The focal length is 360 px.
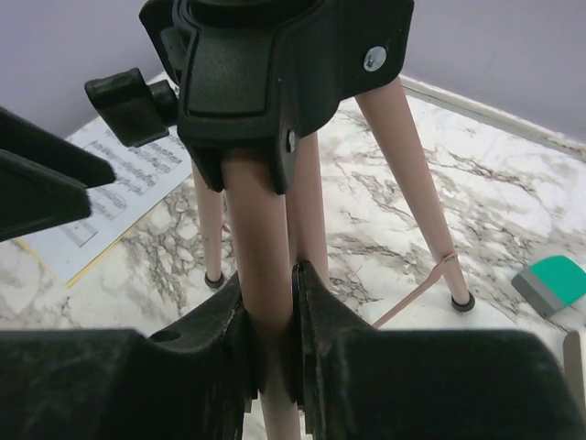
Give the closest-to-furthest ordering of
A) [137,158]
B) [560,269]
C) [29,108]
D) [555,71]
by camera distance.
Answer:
[560,269] < [555,71] < [137,158] < [29,108]

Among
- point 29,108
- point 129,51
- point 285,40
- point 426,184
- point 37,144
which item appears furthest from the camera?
point 129,51

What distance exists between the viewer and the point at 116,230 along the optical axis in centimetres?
43.1

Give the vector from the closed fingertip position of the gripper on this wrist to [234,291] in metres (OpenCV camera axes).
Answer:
(-0.012, 0.001, -0.043)

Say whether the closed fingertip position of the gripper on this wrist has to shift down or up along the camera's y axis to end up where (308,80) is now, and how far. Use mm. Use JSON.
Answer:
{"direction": "up", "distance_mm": 56}

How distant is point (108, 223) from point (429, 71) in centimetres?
47.9

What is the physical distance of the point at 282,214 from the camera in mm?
86

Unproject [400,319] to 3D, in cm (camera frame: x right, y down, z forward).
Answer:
(9.7, 9.0, 33.3)

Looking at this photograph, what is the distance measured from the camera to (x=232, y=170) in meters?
0.08

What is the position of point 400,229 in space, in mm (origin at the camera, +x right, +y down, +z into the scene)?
(113, 7, 387)

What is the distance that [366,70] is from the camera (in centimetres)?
10.4

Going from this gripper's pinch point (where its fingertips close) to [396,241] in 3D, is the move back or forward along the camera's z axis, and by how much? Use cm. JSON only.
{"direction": "forward", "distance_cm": 23.0}

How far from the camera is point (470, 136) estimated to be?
17.77 inches

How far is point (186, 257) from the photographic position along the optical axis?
39.9 centimetres

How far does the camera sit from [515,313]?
1.063 ft

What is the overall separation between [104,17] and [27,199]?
21.93 inches

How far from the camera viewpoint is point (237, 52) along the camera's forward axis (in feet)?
0.25

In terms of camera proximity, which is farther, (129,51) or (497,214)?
(129,51)

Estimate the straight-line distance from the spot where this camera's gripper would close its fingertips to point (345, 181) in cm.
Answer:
29.8

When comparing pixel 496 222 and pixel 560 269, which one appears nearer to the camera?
pixel 560 269

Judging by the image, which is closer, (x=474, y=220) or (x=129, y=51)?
(x=474, y=220)

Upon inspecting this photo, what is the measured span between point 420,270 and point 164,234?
11.34 inches

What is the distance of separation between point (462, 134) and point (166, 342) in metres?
0.47

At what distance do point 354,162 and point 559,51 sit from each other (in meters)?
0.25

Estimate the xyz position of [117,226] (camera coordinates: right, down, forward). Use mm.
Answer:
(-217, 5, 435)

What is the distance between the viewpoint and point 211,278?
0.35 m

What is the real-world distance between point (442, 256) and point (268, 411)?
0.457 feet
